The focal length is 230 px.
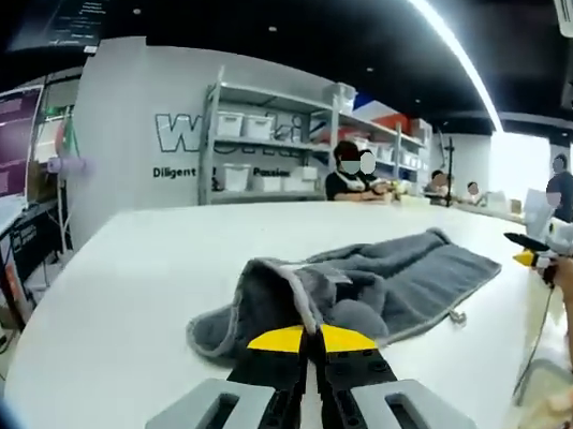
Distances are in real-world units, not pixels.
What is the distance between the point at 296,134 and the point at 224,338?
10.757 feet

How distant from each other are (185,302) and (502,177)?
21.284ft

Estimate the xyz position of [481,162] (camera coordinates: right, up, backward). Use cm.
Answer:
(496.1, 145.3, -416.8)

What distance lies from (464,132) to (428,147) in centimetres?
154.5

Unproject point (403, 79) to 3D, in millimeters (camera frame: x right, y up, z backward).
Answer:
(1904, 2326, -2982)

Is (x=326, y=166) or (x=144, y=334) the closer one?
(x=144, y=334)

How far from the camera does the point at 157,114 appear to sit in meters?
2.163

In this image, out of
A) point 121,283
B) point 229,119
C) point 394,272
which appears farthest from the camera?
point 229,119

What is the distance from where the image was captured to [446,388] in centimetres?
11.6

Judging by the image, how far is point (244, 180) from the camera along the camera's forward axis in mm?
2453

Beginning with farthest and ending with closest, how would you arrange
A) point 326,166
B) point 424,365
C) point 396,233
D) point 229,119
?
point 326,166 > point 229,119 > point 396,233 > point 424,365

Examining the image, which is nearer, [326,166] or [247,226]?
[247,226]

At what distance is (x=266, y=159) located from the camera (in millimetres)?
3020

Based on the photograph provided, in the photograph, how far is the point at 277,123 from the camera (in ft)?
9.850

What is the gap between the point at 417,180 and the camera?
172.73 inches

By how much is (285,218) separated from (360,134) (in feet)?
11.661

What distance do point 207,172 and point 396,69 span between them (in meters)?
3.122

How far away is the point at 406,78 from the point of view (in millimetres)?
2927

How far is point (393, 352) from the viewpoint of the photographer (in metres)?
0.179

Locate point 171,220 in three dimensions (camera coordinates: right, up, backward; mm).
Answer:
(-407, -16, -729)

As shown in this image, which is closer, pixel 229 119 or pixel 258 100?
pixel 229 119

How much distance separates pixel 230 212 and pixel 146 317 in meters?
0.720

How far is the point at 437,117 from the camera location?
13.750 ft
